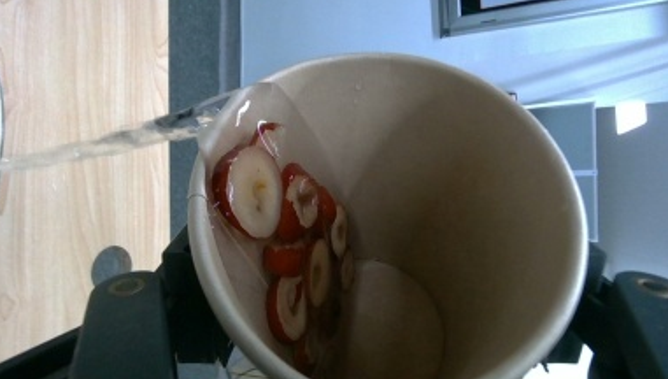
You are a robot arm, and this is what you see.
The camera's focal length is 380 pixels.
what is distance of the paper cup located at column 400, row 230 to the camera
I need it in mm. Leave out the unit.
143
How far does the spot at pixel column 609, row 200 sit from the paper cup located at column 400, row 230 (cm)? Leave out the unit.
197.5
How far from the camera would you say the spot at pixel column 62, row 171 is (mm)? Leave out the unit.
347
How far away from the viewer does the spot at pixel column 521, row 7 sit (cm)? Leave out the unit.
126.1
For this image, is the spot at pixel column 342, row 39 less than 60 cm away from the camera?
no
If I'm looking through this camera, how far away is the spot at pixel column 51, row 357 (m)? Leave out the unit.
0.063
